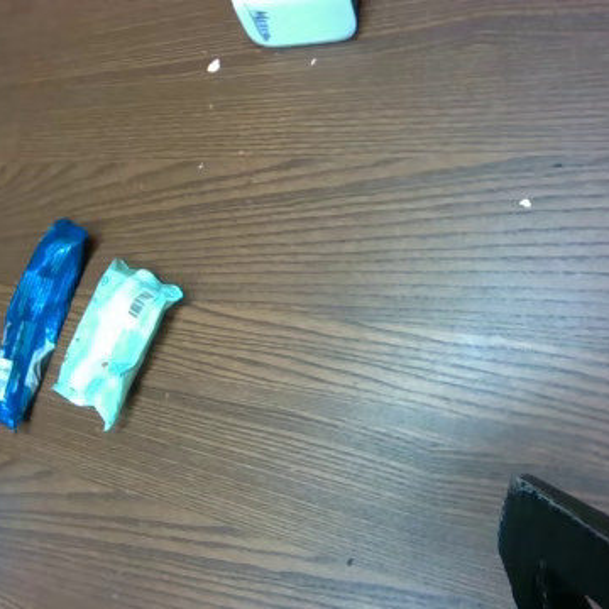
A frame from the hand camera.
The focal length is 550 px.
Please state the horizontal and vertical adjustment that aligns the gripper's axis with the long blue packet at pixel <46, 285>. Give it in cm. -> It's 16.6 cm left and 11.7 cm down.
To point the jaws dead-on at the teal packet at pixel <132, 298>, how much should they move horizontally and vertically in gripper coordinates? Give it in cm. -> Move the gripper 8.1 cm left and 10.9 cm down.
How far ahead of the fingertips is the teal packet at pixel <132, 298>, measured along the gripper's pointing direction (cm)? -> About 32.9 cm.
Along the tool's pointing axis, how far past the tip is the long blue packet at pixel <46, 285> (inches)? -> About 14.7 in.
